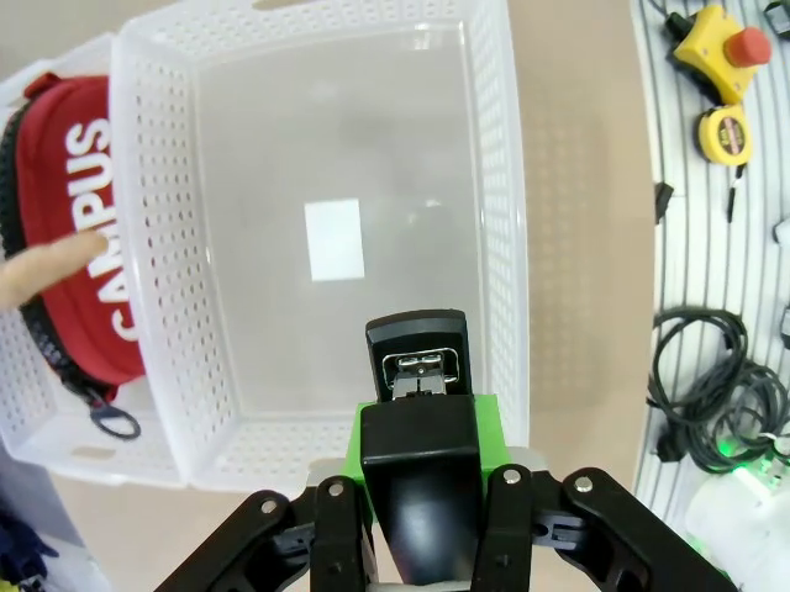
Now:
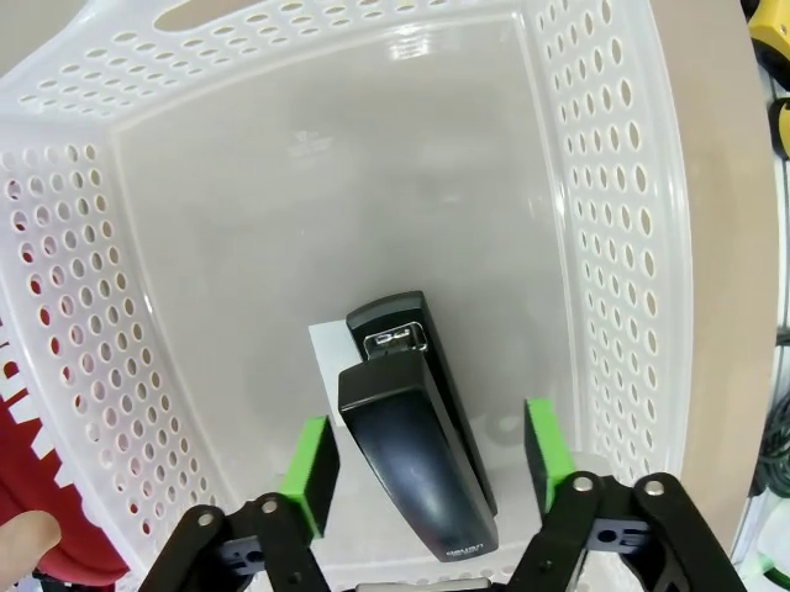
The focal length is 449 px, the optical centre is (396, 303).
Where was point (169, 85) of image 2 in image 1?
[242, 43]
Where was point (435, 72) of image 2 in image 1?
[405, 57]
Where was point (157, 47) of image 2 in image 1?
[246, 17]
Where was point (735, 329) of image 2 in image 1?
[613, 253]
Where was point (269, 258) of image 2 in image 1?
[287, 158]
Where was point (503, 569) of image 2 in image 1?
hidden
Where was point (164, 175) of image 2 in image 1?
[227, 100]
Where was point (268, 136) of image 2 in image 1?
[299, 83]
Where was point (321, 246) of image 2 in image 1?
[322, 153]
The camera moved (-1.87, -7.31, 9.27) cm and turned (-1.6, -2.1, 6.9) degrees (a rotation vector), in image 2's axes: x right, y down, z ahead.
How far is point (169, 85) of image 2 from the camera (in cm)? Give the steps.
Same point in image 1: (242, 43)
Lens distortion: too large to triangulate
Depth ~ 14.8 cm
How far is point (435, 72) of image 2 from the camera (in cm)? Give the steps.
Same point in image 1: (405, 57)
Lens distortion: too large to triangulate
Depth ~ 15.4 cm
